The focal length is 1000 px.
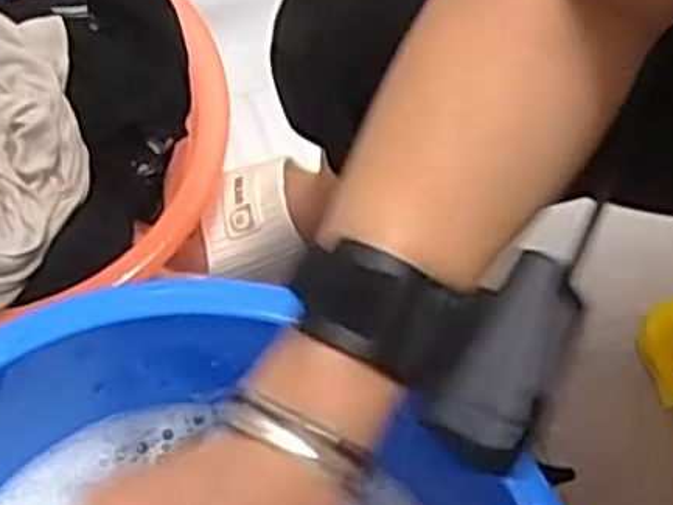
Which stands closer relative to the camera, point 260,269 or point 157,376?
point 157,376

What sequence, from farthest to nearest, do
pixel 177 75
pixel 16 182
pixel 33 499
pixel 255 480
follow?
pixel 177 75, pixel 16 182, pixel 33 499, pixel 255 480

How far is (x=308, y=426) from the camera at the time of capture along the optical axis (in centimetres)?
32.4

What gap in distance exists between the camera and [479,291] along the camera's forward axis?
1.115ft

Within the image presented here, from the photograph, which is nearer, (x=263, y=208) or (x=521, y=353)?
(x=521, y=353)

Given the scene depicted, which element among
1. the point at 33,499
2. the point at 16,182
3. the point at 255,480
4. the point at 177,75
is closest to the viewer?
the point at 255,480

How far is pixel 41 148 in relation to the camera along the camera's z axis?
2.198 feet

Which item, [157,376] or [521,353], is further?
[157,376]

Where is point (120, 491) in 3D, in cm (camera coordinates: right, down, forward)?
(-6.6, 7.3, 30.3)

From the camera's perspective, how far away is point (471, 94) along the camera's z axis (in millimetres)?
334

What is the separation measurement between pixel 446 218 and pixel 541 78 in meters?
0.056

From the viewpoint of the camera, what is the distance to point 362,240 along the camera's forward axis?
0.336m

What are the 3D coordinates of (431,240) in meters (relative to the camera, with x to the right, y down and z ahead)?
(0.031, -0.004, 0.333)

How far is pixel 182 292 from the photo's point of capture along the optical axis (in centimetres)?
47.2

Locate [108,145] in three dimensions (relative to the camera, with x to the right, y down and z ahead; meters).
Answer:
(-0.169, -0.079, 0.730)

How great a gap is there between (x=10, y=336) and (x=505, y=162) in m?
0.248

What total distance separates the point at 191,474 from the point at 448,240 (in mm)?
112

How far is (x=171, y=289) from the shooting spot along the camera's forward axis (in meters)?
0.471

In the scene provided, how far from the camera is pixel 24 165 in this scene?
0.664m

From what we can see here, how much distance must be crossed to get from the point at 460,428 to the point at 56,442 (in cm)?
31.1

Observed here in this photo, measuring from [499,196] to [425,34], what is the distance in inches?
2.62

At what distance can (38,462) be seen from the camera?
1.783ft

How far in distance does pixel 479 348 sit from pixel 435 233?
0.133 ft
